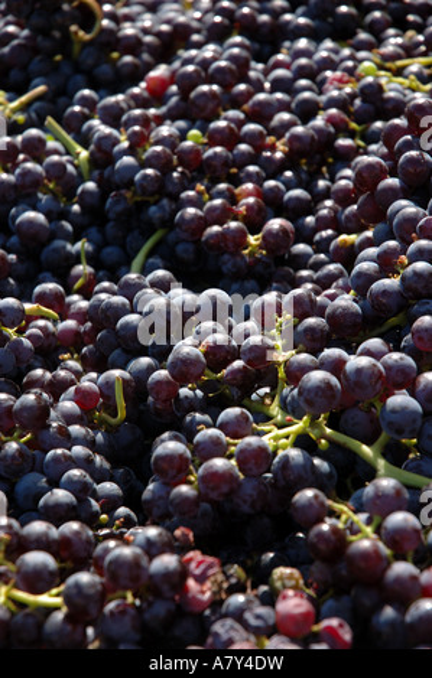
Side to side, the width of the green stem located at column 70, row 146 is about 0.5 centimeters.
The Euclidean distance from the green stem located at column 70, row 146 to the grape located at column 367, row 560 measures 26.3 centimeters.
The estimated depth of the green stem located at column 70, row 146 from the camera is 52.6 centimeters.
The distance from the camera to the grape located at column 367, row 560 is 34.6 centimeters.
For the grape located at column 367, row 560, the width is 1.4 centimeters.
